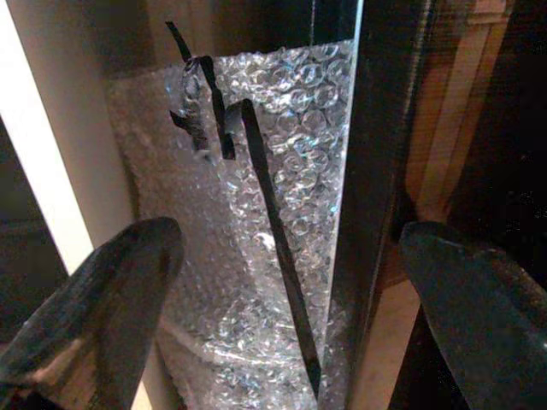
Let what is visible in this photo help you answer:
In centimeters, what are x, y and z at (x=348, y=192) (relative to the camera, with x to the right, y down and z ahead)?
(2.2, -0.2, 10.1)

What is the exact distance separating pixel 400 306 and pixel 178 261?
0.07 metres

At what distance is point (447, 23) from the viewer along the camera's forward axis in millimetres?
77

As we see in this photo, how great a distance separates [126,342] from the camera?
6.6cm

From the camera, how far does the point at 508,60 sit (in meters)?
0.09

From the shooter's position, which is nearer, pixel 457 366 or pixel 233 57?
pixel 457 366

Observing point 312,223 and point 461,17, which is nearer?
point 461,17

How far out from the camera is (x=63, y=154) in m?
0.17

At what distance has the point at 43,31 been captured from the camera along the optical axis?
150 mm

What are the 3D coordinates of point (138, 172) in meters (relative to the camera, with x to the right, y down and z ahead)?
(-0.085, -0.018, 0.218)

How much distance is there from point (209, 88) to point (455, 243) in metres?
0.10

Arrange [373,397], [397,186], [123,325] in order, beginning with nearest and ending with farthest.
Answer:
[123,325] < [397,186] < [373,397]

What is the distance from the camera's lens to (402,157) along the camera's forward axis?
0.09 m

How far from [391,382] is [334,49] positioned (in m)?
0.12

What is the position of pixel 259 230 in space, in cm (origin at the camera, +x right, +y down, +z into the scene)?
(-0.6, 1.3, 15.9)

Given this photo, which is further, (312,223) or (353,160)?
(312,223)

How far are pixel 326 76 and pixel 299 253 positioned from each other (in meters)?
0.08

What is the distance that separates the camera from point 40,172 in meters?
0.16

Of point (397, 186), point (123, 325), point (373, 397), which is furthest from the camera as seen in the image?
point (373, 397)

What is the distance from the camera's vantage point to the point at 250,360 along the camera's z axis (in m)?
0.22

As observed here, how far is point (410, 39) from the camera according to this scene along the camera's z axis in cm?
7.6

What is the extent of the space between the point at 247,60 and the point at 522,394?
11.5 centimetres

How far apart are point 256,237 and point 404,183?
86mm
